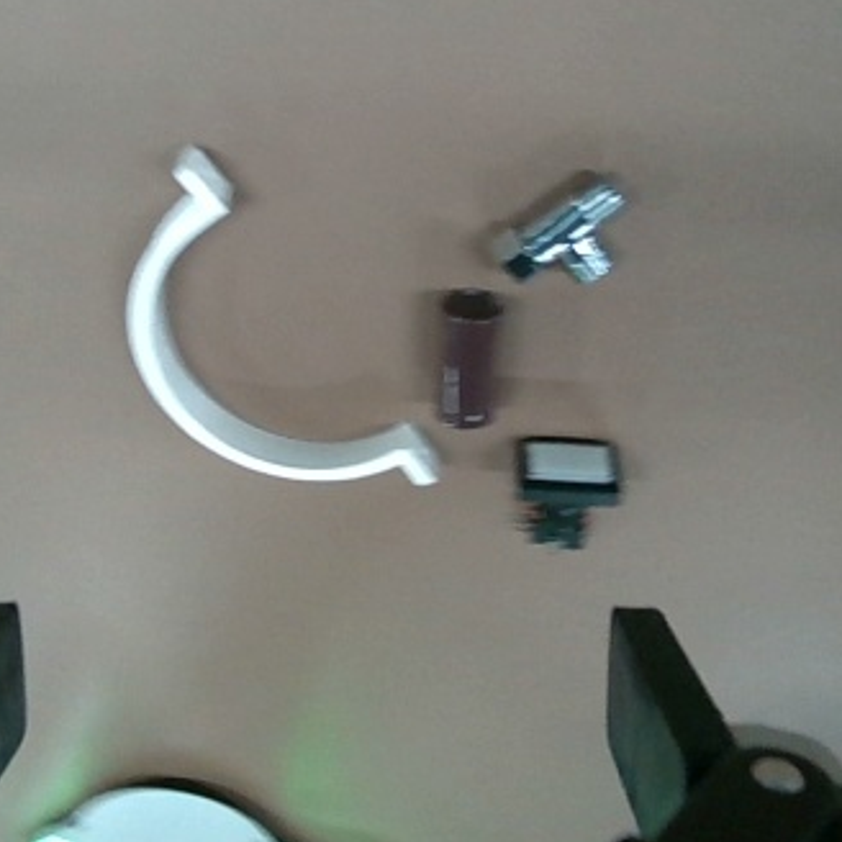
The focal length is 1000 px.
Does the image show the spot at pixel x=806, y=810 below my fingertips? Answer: Yes.
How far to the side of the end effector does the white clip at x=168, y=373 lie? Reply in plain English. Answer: The left/right gap between the gripper fingers and the white clip at x=168, y=373 measures 9.2 cm to the left.
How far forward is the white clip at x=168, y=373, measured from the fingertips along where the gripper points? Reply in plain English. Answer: For the fingertips to be even with the white clip at x=168, y=373, the arm must advance 32.1 cm.
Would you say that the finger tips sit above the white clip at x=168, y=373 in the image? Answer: No.
